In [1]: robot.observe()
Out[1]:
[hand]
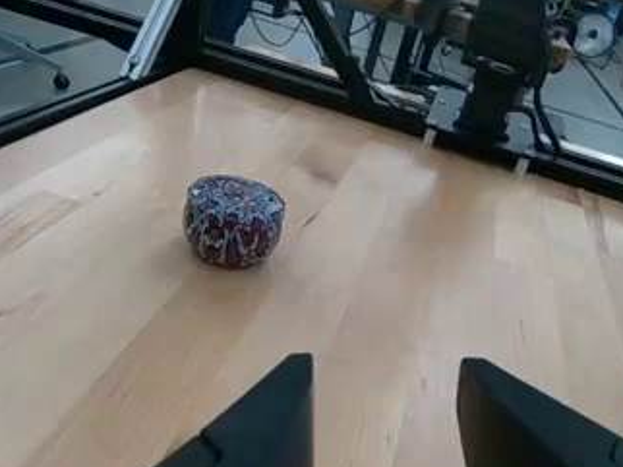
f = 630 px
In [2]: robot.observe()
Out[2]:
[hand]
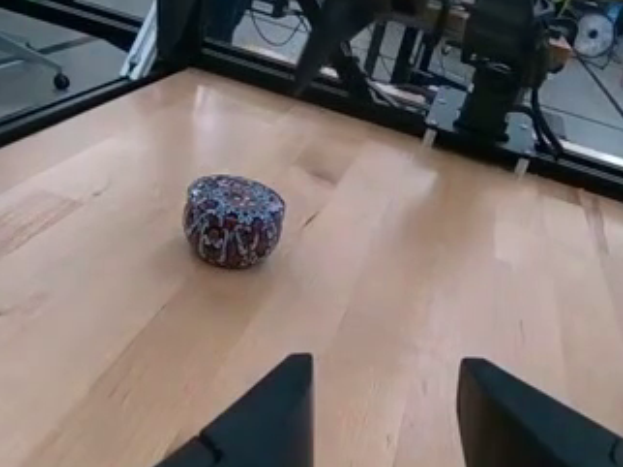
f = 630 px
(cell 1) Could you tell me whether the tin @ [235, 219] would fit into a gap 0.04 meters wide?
no
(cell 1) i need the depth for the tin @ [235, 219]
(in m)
0.370 meters
